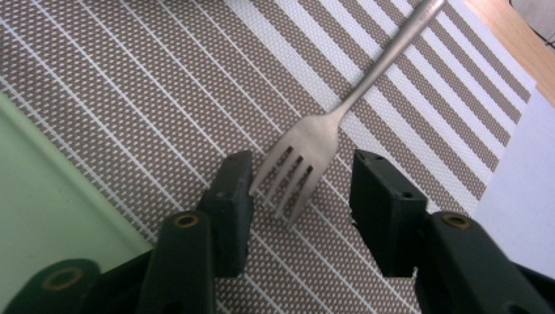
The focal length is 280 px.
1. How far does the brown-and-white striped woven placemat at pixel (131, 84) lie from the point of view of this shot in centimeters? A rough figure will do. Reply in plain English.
10 centimetres from the camera.
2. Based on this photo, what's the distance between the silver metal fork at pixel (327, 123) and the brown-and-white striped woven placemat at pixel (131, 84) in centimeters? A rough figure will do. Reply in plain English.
Around 8 centimetres.
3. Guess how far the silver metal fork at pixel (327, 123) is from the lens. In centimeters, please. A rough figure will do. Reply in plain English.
Around 13 centimetres.
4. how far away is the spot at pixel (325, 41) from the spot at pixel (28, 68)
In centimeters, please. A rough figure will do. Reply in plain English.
The distance is about 12 centimetres.
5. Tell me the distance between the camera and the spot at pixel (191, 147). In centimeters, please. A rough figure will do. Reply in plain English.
About 11 centimetres.
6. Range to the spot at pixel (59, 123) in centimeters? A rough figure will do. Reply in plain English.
I'd say 9 centimetres.
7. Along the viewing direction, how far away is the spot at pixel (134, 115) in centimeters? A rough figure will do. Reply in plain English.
Roughly 10 centimetres.
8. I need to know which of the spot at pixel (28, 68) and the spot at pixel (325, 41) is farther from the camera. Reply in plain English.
Farther: the spot at pixel (325, 41)
